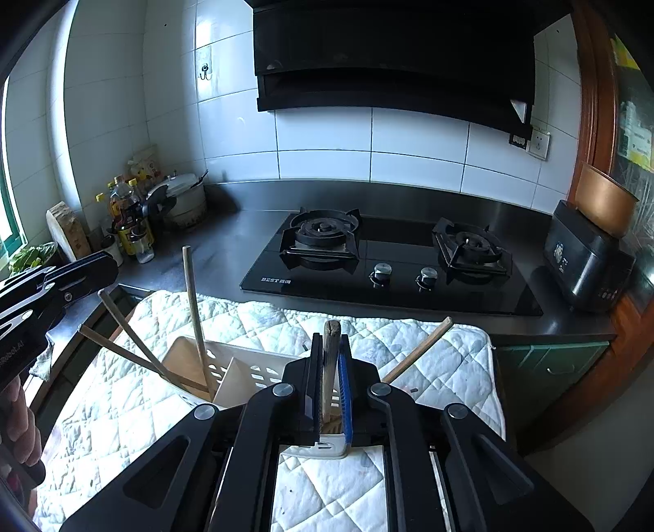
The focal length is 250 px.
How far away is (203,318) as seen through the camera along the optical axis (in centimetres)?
45.9

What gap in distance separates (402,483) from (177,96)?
4.004ft

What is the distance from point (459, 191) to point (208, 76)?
1045mm

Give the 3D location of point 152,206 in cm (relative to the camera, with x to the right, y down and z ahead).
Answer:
(-57.3, -23.7, 66.4)

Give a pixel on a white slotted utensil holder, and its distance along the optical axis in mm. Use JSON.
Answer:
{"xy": [245, 370], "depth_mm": 251}

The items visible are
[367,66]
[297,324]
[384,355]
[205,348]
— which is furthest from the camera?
[367,66]

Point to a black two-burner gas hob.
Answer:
(388, 262)

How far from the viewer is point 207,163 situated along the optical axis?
887mm

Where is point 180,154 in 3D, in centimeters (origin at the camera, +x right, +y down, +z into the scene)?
(-63.4, -54.3, 86.9)

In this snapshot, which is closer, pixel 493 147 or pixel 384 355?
pixel 384 355

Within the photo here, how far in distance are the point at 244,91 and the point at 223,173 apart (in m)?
0.350

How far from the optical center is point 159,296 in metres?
0.508

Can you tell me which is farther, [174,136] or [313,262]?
[174,136]

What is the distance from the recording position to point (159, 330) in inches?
16.88

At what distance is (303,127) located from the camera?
29.70 inches

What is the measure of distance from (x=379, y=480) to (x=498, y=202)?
3.035ft

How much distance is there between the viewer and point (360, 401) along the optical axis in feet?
0.260

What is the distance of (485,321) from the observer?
0.462 metres

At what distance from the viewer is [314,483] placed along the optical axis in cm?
23.1

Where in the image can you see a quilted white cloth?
[123, 409]
